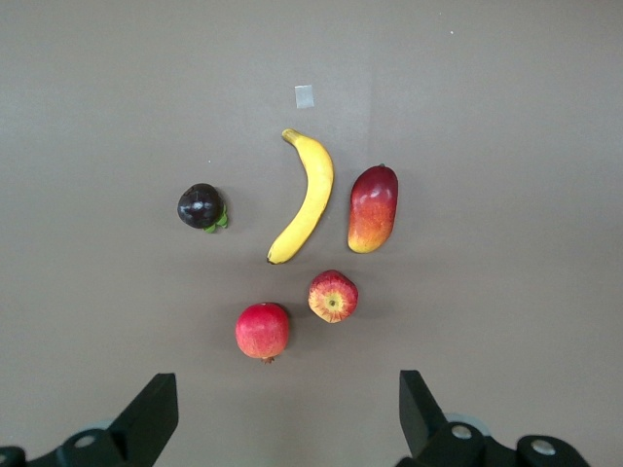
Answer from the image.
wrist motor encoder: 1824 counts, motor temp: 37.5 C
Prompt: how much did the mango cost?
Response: I can't tell the mango's price from a photo.

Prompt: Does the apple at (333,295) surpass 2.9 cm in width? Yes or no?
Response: Yes.

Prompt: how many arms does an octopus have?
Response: Eight arms

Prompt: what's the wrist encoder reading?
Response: The wrist motor encoder reads 1824 counts.

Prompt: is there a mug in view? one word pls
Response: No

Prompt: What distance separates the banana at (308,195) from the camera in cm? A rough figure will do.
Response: 51 cm or so.

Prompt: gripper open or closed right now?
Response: The gripper is open, with its two fingers spread well apart.

